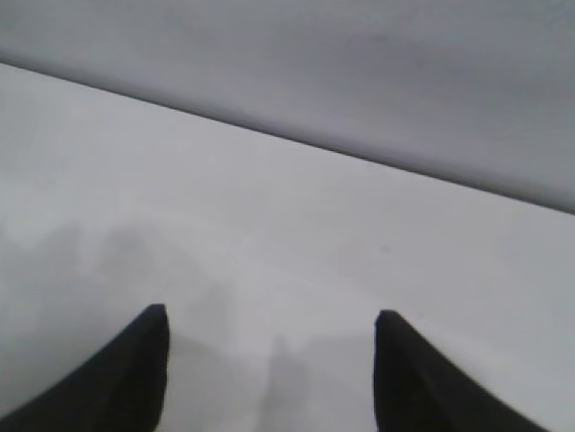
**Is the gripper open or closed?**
It is open.

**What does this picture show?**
Two dark gripper fingertips are at the bottom of a blurry view of a plain, pale grey surface, with a darker line running diagonally across the upper part.

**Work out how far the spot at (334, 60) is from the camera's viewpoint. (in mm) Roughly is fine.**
Roughly 287 mm

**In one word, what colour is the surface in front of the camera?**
Grey

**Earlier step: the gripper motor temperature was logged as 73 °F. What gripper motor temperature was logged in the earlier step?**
The logged gripper motor temperature was 73 °F.

